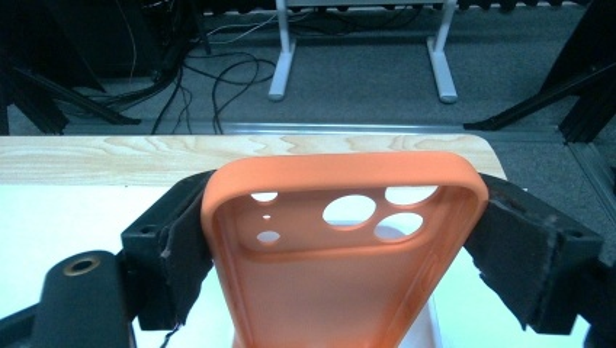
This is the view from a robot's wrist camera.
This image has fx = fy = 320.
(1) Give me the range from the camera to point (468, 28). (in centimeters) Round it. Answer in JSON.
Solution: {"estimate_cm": 173}
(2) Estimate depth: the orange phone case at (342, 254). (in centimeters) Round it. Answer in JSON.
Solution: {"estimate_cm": 9}
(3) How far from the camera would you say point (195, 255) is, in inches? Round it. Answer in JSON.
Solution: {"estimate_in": 3}
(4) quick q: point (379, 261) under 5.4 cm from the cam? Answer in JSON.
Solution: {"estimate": false}
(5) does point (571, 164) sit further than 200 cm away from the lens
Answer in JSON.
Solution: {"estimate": false}
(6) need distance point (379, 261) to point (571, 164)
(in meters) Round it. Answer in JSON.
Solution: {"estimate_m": 1.38}
